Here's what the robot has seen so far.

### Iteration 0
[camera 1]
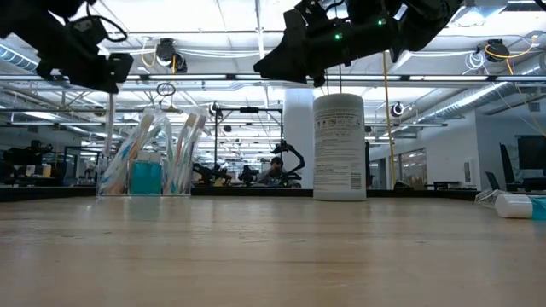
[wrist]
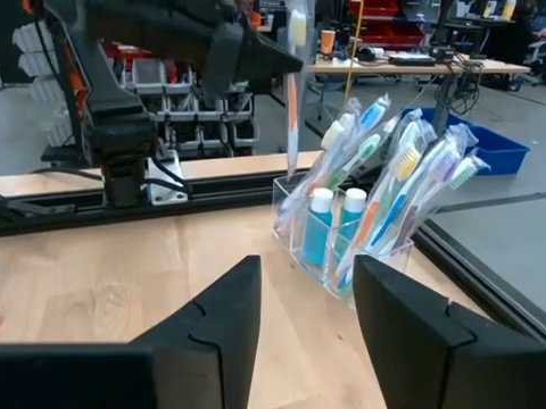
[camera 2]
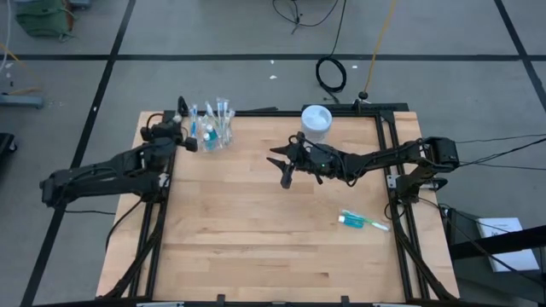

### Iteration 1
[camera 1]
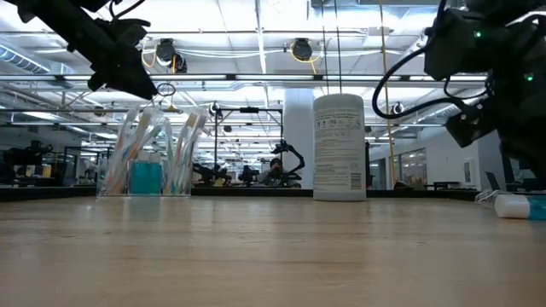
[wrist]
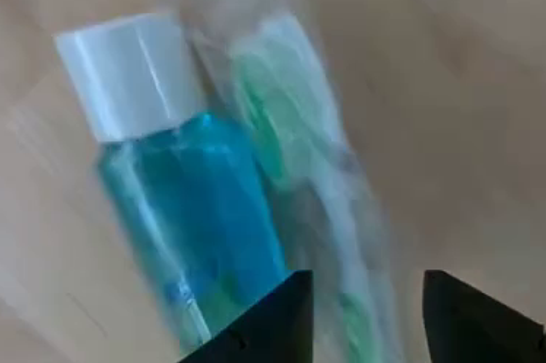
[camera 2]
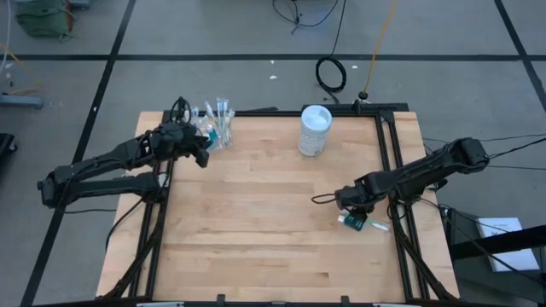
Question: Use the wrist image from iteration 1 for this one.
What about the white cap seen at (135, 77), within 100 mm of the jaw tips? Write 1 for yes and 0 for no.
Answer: 1

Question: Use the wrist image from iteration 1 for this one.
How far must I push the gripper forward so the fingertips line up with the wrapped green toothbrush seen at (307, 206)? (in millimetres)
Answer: Close to 16 mm.

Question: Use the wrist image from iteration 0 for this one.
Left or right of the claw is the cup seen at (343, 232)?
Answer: My answer: right.

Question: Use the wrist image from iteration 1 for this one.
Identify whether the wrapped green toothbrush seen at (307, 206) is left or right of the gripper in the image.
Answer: Hmm, left.

